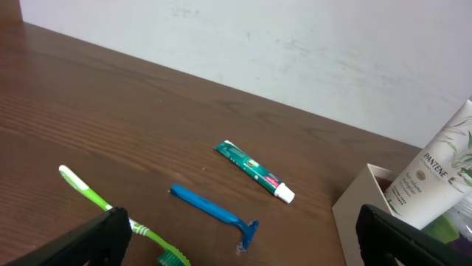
> Measured only along the gripper's pointing direction, how far away from the fingertips is the teal toothpaste tube?
about 20.9 cm
> Could you work out how far sideways the hand must move to line up with the teal toothpaste tube?
3.6 cm to the right
